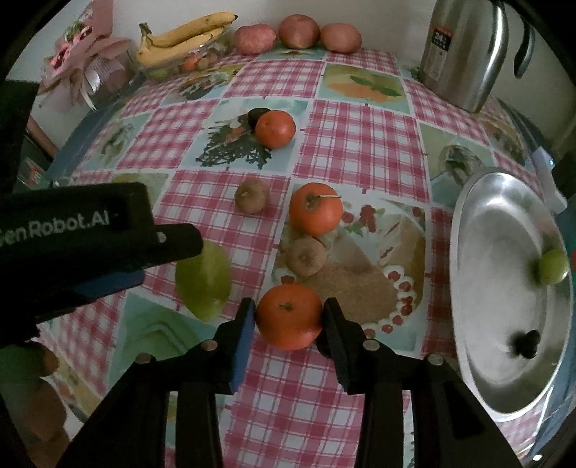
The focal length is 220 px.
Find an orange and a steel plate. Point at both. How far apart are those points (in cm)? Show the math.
Orange: pixel (289, 317), depth ≈ 10.9 cm
Steel plate: pixel (468, 230), depth ≈ 14.3 cm
Difference in the image plane ≈ 16.4 cm
Depth difference = 14.3 - 10.9 = 3.4 cm
Total distance = √(difference in the image plane² + depth difference²) = √(16.4² + 3.4²) = 16.7 cm
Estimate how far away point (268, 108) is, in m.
0.196
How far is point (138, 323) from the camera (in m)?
0.148
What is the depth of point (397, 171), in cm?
17.3
